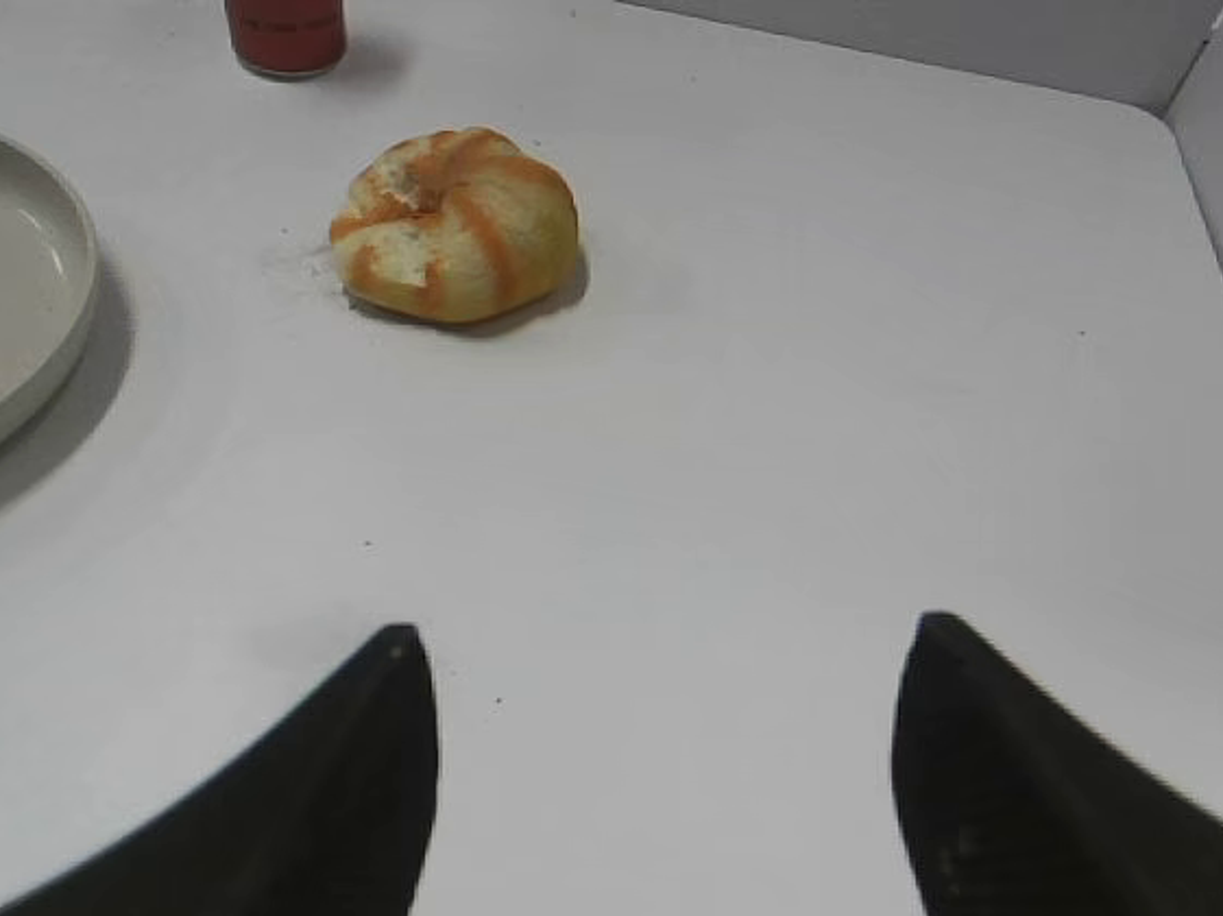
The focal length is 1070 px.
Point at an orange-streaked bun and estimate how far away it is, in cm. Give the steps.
Location: (454, 225)
Edges: (337, 260), (572, 196)
Size in pixels = √((572 - 337)² + (260 - 196)²) = 244 px
Real size ≈ 9.8 cm
Depth = focal length × real size / size in pixels = 1070 × 9.8 / 244 = 43.0 cm
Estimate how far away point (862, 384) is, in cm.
44.5
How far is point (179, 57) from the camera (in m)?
0.558
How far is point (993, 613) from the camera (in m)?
0.375
